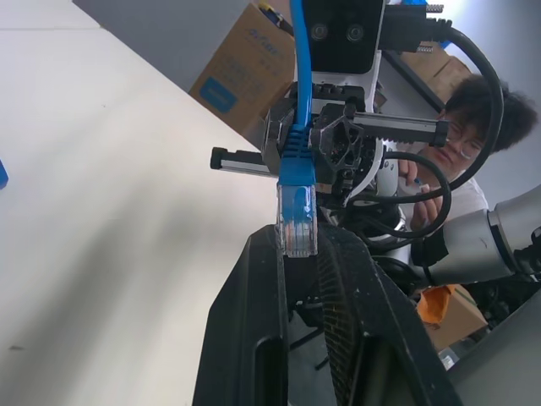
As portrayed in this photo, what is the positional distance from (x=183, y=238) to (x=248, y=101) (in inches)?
31.45

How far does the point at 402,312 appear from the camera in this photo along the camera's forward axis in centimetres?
6.3

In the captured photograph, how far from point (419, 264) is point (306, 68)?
0.29 m

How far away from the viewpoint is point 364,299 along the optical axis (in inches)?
2.55

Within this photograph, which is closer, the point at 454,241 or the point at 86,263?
the point at 86,263

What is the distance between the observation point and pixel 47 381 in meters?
0.18

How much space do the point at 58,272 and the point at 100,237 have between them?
4.9 centimetres

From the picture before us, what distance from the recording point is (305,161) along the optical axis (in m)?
0.10

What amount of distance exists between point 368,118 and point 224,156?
8.2 centimetres

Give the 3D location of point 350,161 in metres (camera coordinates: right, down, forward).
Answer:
(0.032, -0.018, 0.136)

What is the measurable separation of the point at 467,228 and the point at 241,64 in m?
0.87

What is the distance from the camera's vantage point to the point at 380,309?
2.48 inches

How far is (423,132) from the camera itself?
14.6 cm

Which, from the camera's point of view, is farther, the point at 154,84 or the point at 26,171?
the point at 154,84

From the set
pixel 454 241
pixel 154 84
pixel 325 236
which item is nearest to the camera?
pixel 325 236

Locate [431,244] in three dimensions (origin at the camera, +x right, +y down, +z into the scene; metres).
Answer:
(0.160, 0.040, 0.330)

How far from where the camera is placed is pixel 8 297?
0.19 m

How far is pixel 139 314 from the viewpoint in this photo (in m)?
0.24

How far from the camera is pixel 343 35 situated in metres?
0.16

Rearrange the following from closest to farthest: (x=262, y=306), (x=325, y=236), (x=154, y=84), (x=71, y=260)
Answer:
(x=262, y=306) → (x=325, y=236) → (x=71, y=260) → (x=154, y=84)

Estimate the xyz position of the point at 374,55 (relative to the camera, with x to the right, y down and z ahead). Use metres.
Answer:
(0.052, -0.075, 0.165)

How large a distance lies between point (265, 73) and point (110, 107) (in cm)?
68.3
